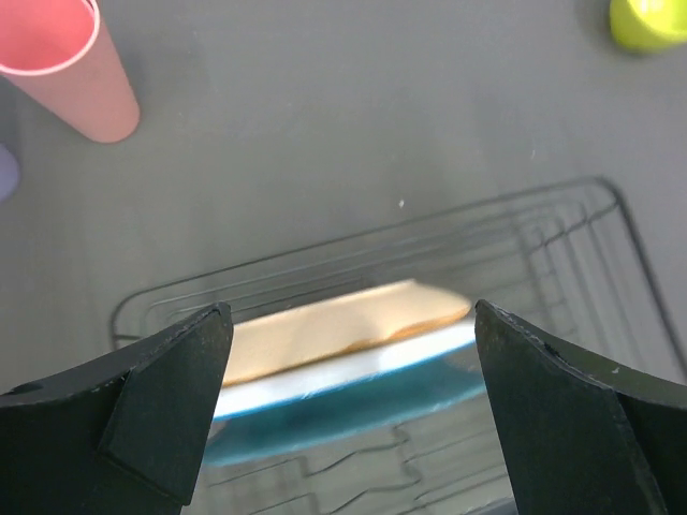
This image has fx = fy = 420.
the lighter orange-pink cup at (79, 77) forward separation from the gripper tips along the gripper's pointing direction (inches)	8
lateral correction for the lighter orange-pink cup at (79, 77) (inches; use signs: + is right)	-8
